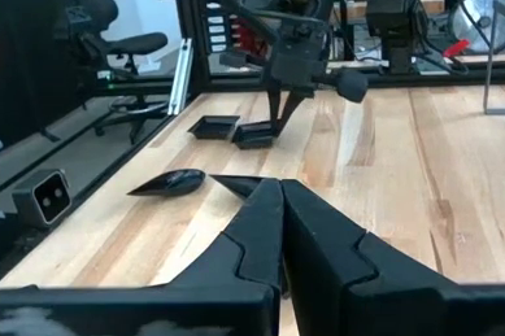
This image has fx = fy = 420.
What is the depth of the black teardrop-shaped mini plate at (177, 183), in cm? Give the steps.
Actual span ≈ 8.2 cm
Edges: (131, 190), (204, 178)
Span in the image = √((204 − 131)² + (190 − 178)²) = 74 px
Distance from the camera = focal length × actual span ÷ span in the image = 420 × 8.2 ÷ 74 = 46.5 cm
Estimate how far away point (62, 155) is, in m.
2.608
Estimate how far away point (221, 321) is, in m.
0.033
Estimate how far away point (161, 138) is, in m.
0.643
